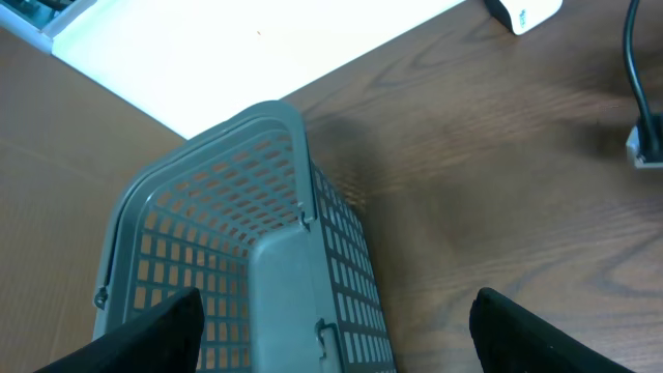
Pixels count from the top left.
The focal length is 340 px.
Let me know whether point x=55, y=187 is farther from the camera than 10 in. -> Yes
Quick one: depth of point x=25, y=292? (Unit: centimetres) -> 47.4
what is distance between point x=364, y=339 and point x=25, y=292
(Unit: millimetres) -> 487
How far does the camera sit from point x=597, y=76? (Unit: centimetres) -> 50.2
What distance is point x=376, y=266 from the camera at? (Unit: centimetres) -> 54.3
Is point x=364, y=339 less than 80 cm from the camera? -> Yes
